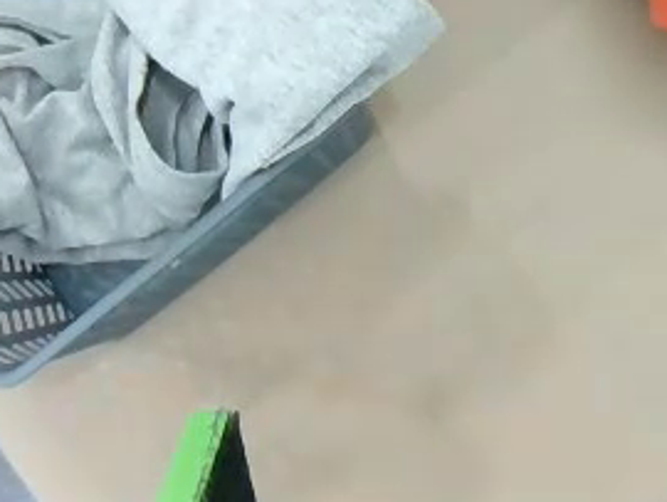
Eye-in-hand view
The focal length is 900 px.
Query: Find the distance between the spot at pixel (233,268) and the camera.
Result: approx. 19.2 inches
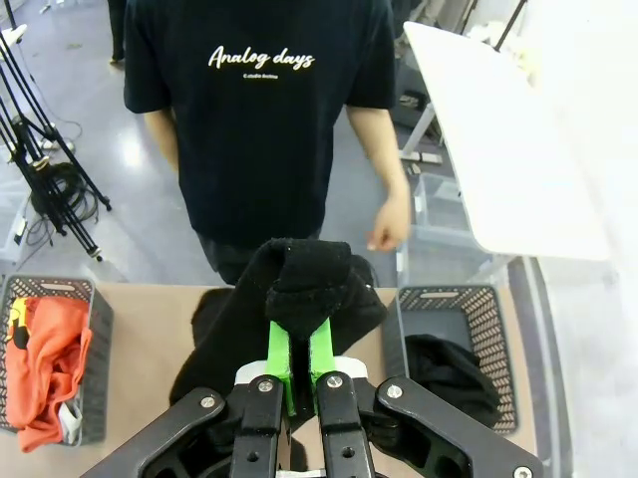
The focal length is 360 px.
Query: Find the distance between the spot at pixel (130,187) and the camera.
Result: approx. 70.8 inches
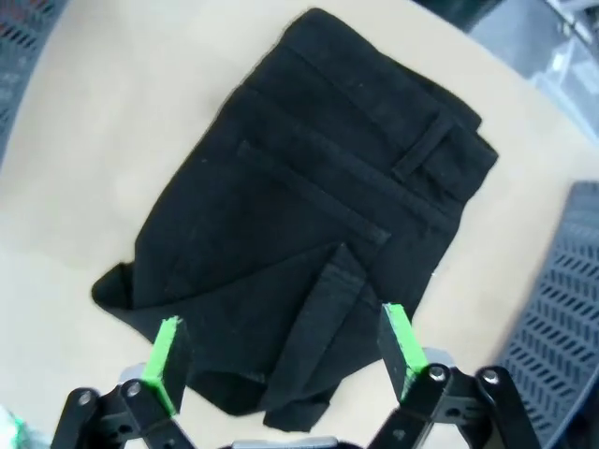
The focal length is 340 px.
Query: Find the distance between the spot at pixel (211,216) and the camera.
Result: approx. 8.8 inches
